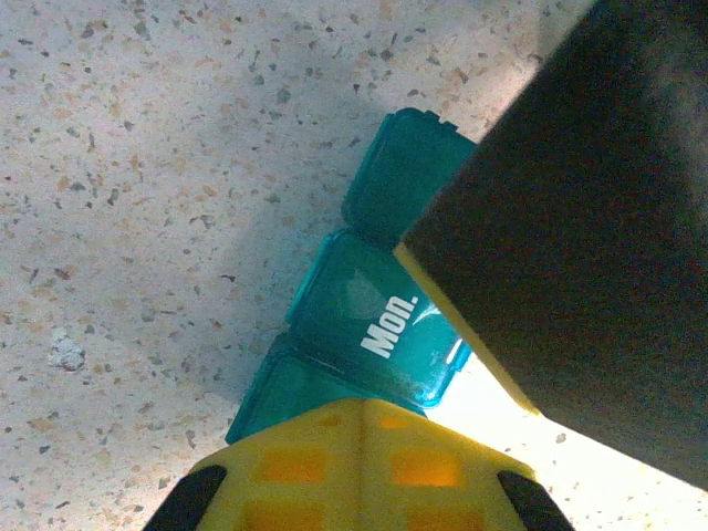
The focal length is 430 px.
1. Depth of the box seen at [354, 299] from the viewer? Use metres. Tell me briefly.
Maybe 0.09 m.
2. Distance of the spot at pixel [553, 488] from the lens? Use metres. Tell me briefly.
0.13 m.
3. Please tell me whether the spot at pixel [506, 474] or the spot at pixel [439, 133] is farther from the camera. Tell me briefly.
Probably the spot at pixel [439, 133].
